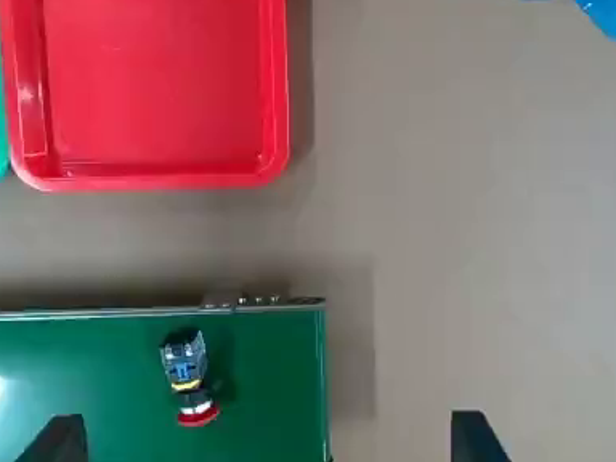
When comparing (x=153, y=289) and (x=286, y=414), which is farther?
(x=153, y=289)

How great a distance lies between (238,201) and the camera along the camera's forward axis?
61.1 cm

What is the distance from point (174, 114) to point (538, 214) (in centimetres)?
36.8

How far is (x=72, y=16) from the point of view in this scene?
0.58m

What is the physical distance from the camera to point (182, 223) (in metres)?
0.62

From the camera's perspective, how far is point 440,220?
0.61 meters

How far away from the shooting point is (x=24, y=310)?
63.5 cm

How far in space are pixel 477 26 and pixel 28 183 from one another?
44.9 centimetres

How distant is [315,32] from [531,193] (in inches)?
10.28

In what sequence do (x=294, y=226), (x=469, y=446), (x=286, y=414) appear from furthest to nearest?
(x=294, y=226) → (x=286, y=414) → (x=469, y=446)

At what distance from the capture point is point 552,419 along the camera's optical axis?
645mm

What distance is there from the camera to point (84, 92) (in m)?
0.59

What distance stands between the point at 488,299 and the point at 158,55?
1.319 ft

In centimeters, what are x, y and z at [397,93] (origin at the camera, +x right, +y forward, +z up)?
(8.5, 59.0, 13.2)

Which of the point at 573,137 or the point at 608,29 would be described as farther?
the point at 573,137

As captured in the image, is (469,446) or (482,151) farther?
(482,151)

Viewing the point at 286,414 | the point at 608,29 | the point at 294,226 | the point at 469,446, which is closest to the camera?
the point at 469,446

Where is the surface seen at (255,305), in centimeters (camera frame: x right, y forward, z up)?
(-4.7, 56.3, -6.6)

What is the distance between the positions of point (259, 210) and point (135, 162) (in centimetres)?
12.9

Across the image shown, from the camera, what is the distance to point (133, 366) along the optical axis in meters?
0.57

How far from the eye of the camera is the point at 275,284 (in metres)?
0.62

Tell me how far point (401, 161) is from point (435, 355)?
0.656 feet

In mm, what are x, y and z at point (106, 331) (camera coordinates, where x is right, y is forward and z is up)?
(-182, 567, -90)
